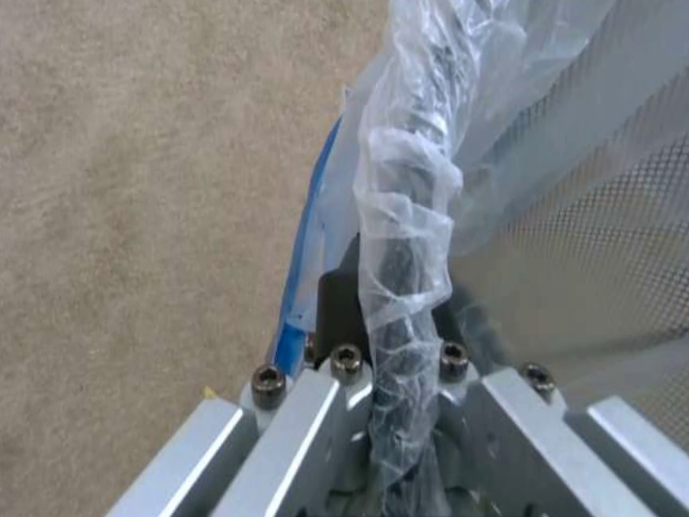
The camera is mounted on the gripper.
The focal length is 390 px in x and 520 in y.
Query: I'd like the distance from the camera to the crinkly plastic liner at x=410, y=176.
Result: 10.5 cm
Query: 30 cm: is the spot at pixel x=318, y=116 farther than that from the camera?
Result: yes
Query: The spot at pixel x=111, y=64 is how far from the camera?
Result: 44.6 cm
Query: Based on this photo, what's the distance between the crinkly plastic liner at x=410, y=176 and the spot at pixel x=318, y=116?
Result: 42.7 cm
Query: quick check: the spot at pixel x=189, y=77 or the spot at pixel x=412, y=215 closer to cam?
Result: the spot at pixel x=412, y=215
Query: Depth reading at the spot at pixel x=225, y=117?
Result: 47.1 cm
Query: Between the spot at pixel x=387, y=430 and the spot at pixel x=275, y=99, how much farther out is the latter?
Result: 39.4 cm
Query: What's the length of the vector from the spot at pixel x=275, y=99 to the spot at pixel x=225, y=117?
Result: 6.8 cm
